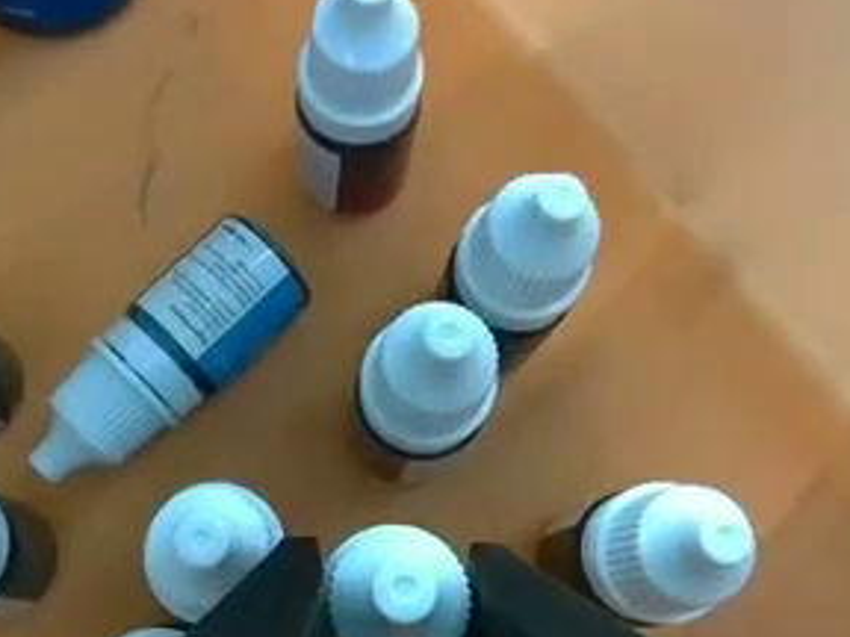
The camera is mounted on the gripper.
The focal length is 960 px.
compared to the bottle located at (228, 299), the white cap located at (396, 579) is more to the right in this shot.
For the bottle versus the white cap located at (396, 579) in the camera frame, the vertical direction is up.
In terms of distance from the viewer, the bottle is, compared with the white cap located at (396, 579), farther.
